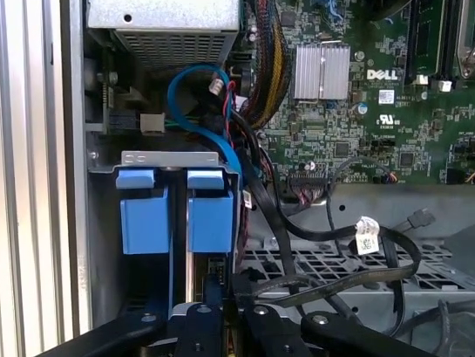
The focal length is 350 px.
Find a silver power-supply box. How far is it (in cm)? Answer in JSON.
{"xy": [175, 17], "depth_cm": 13.9}
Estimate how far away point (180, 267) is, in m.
0.18
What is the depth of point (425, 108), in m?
0.29
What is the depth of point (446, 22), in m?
0.26
